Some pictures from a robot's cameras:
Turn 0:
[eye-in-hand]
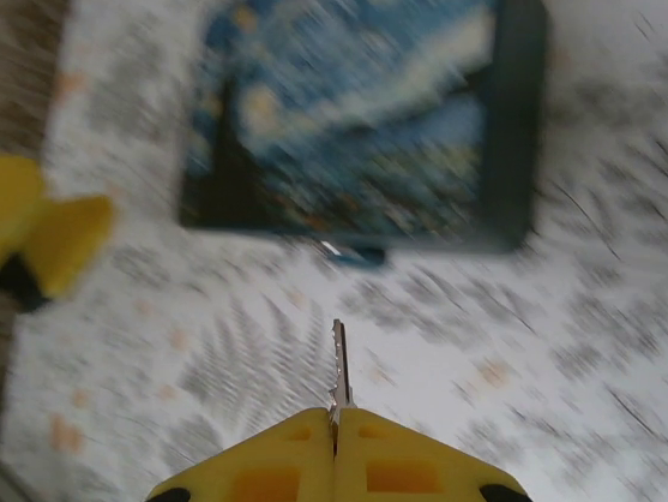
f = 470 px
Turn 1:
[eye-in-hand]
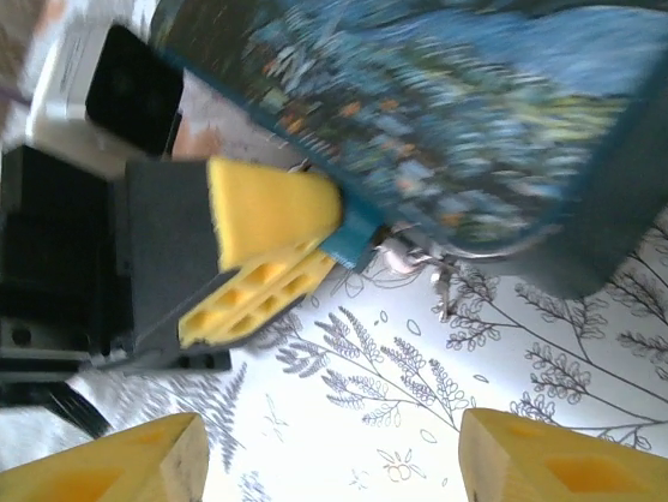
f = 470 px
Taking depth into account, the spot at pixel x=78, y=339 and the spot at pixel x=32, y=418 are 0.26 meters apart.
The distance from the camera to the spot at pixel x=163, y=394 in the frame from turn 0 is 0.36 meters.
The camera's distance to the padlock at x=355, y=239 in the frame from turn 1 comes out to 0.14 meters.
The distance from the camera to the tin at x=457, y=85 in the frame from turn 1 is 0.09 meters.
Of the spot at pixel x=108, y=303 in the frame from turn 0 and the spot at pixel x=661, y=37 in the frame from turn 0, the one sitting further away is the spot at pixel x=108, y=303 in the frame from turn 0.
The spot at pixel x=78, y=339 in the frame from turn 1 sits 0.14 meters from the camera.
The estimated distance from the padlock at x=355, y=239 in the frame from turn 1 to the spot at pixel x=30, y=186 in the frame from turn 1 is 0.10 meters.
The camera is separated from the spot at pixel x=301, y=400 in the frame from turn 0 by 0.28 meters.
